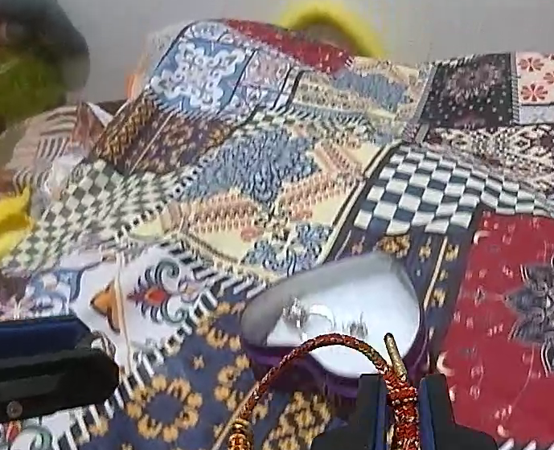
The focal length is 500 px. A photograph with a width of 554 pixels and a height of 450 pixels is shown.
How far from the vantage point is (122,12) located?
1.58 m

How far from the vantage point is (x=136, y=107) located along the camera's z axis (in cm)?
64.4

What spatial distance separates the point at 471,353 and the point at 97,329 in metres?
0.22

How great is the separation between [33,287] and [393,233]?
25.7cm

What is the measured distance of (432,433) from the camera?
8.7 cm

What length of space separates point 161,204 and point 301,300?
207 millimetres

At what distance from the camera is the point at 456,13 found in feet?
4.19

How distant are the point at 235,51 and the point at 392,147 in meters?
0.36

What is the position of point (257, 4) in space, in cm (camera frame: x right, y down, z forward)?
(-8.8, -68.3, 144.4)

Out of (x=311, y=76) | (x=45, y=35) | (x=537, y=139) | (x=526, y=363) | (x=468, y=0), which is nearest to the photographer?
(x=526, y=363)

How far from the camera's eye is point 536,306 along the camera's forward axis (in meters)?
0.25

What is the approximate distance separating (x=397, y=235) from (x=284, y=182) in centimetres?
11.2

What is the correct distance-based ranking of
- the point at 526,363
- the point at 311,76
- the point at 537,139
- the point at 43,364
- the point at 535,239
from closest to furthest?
the point at 43,364 < the point at 526,363 < the point at 535,239 < the point at 537,139 < the point at 311,76

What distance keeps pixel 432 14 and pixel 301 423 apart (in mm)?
1355

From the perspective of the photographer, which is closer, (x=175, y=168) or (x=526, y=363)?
(x=526, y=363)

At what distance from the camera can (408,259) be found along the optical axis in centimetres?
31.6

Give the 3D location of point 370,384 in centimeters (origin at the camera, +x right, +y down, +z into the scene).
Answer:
(2.1, 3.7, 10.8)

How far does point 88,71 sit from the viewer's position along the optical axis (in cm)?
175.7

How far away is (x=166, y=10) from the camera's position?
1.54m

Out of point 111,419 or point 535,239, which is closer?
point 111,419

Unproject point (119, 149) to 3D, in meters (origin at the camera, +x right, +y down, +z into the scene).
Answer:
(-0.206, -0.098, 0.616)

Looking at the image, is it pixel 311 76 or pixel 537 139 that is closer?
pixel 537 139

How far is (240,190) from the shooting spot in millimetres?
392
